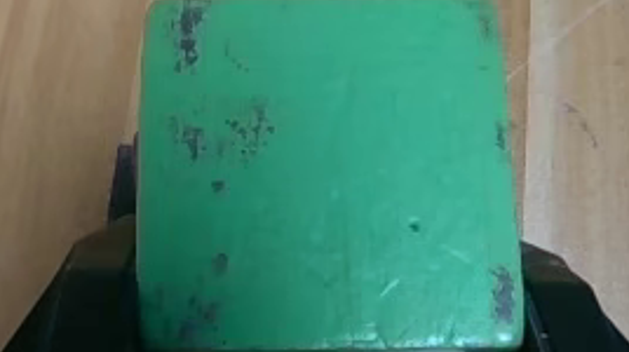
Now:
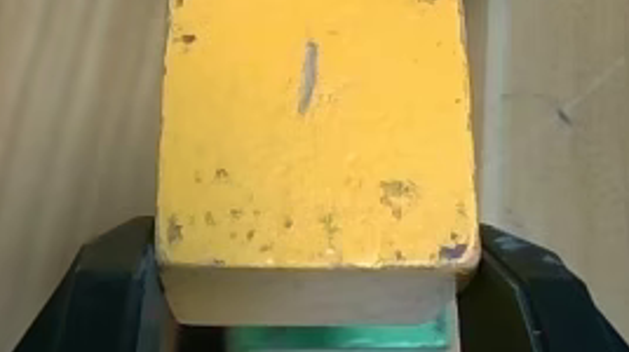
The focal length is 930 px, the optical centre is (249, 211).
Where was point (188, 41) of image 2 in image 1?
moved
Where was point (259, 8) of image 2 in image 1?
moved
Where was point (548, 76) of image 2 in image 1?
out of view
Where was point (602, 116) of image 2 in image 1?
out of view
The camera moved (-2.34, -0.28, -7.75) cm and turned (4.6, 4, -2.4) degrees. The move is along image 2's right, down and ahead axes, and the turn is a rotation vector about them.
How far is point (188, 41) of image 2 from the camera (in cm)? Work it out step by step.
In image 1: it moved, so can't triangulate
Depth by eye ≈ 10.8 cm
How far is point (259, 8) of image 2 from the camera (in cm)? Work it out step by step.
In image 1: it moved, so can't triangulate
Depth by eye ≈ 10.8 cm
